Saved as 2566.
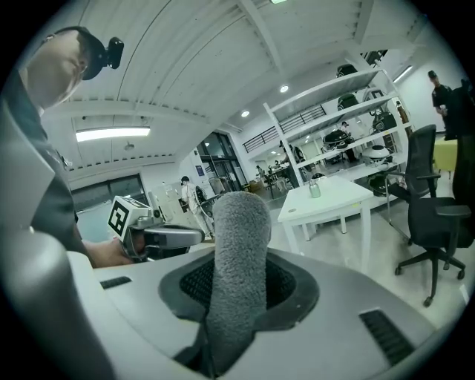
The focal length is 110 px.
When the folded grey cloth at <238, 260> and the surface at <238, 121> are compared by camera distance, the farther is the surface at <238, 121>.
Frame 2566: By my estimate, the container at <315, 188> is 74.4cm from the camera.
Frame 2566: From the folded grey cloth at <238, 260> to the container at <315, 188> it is 88.9cm.
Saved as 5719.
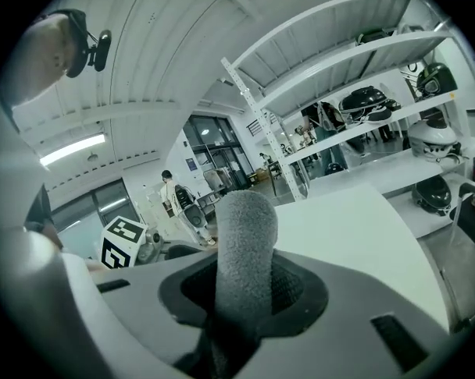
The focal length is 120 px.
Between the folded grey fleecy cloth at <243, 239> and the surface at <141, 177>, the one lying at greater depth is the surface at <141, 177>.
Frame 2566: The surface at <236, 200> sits 8.6cm from the camera.
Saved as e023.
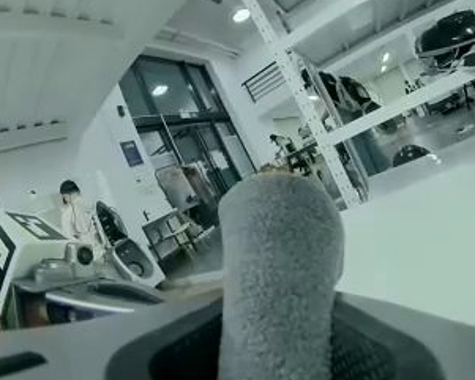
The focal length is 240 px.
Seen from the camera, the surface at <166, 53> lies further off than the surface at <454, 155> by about 457.3cm.
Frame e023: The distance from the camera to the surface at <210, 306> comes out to 8.1cm.
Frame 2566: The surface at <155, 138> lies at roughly 220.2cm from the camera.
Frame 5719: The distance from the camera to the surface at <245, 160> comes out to 618.3cm.
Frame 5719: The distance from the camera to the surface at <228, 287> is 6.1cm.
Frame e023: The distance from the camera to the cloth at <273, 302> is 6.8cm.
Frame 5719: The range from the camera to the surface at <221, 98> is 510.9cm.
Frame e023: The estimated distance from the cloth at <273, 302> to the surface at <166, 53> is 666.7cm.
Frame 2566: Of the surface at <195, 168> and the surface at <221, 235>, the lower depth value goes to the surface at <221, 235>.
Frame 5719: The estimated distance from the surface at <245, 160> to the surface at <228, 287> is 634.9cm.
